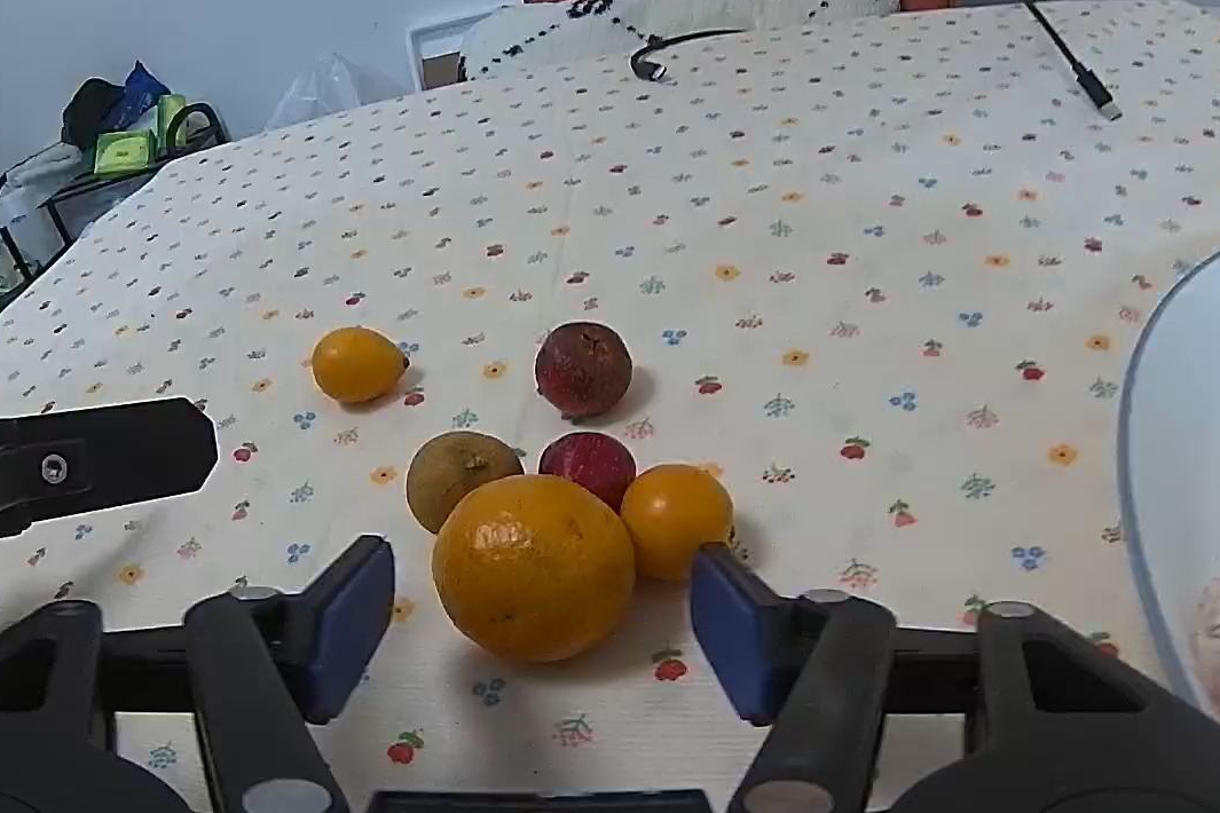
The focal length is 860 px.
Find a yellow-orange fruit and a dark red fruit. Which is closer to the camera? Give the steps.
Yellow-orange fruit: pixel (354, 365), depth ≈ 25.3 cm
Dark red fruit: pixel (581, 369), depth ≈ 22.2 cm
Compare the depths: 22.2 < 25.3
Closer: dark red fruit
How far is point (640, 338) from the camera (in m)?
0.254
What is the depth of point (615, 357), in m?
0.225
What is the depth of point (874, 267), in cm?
25.5
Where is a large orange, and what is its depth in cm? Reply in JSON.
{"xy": [533, 568], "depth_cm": 14.9}
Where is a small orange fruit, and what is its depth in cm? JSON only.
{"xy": [676, 520], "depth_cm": 16.9}
